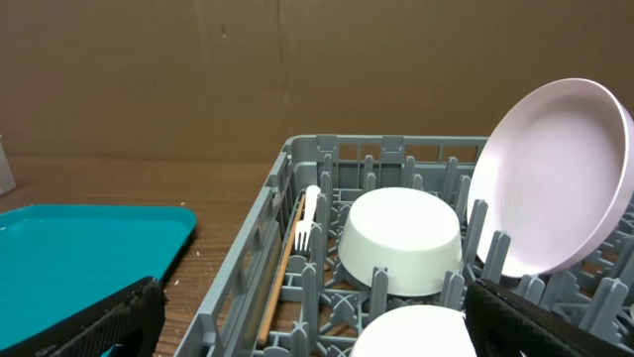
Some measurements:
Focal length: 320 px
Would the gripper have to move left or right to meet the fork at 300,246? left
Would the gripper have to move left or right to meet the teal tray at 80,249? left
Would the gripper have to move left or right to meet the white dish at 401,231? right
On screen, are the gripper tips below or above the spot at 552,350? above
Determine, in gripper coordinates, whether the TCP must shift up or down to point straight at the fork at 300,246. down
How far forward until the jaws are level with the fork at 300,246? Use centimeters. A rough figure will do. approximately 22 centimeters
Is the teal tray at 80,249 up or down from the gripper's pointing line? down
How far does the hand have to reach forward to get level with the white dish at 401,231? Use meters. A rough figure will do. approximately 0.16 meters
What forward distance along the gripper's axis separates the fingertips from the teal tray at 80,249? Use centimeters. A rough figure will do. approximately 26 centimeters
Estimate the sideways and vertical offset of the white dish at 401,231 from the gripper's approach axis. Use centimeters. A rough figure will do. 7 centimeters to the right; 8 centimeters down
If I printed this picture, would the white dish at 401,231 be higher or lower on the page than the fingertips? higher
